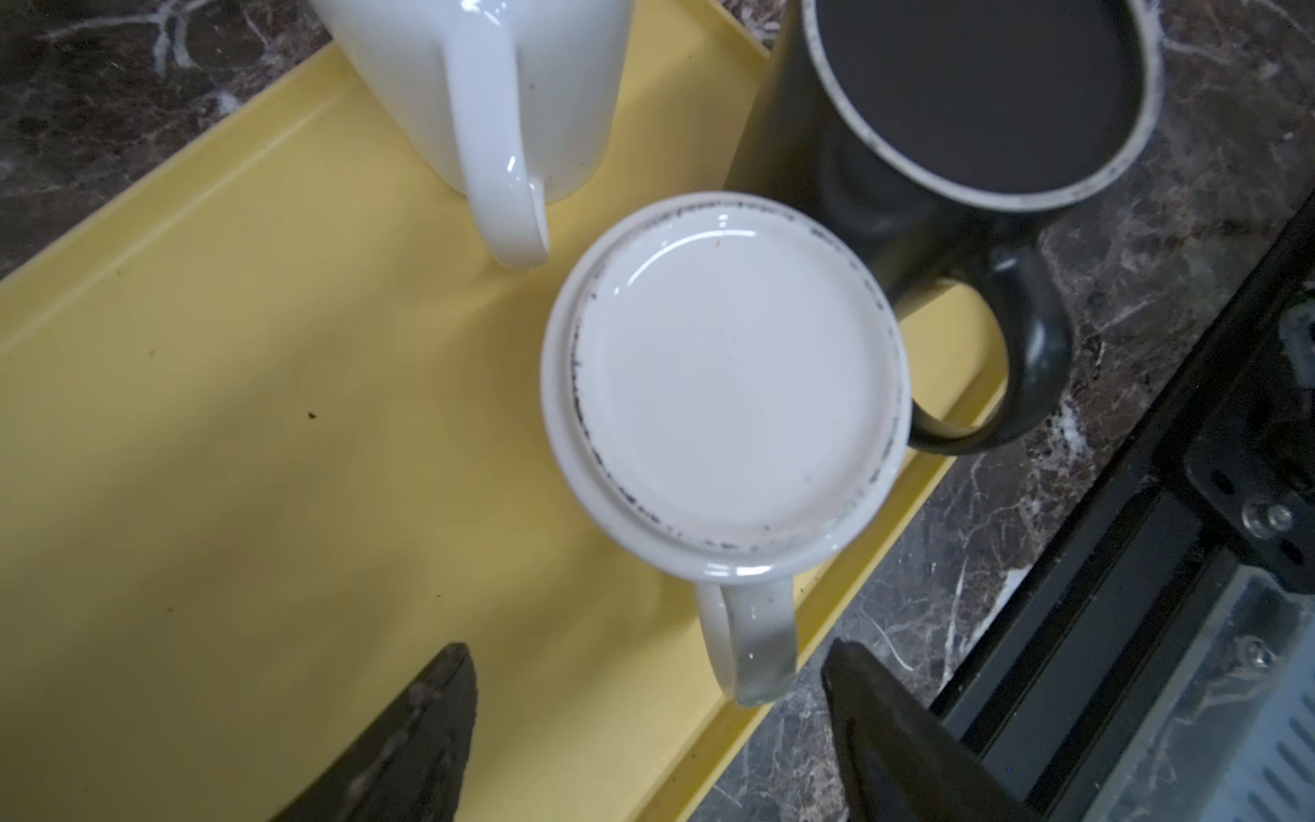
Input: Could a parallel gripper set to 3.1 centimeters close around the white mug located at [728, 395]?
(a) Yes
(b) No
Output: b
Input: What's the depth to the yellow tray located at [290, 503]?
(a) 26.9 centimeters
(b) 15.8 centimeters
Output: b
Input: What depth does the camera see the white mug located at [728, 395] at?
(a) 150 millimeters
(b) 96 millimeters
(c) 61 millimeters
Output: b
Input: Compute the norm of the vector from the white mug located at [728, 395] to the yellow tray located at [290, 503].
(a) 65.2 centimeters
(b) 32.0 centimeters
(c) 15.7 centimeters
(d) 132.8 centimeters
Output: c
